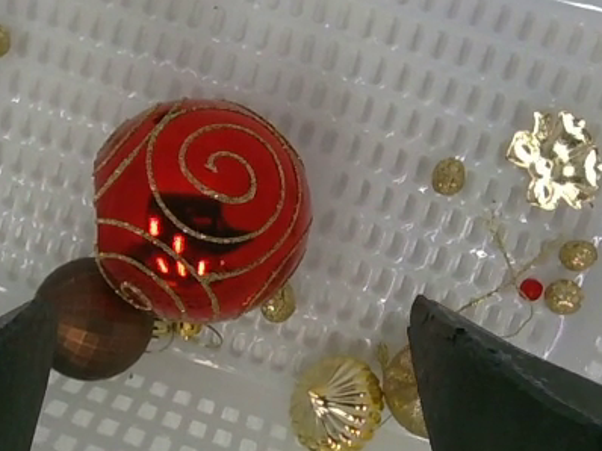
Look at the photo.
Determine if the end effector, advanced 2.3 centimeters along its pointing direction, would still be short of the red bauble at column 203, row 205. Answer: Yes.
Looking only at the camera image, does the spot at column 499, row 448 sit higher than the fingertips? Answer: No.
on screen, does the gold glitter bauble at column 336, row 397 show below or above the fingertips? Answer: In the image, the gold glitter bauble at column 336, row 397 is below the fingertips.
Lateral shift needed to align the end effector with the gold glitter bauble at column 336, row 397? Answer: It comes to 0.038 meters right.
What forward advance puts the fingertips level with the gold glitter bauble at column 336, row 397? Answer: 0.017 meters ahead.
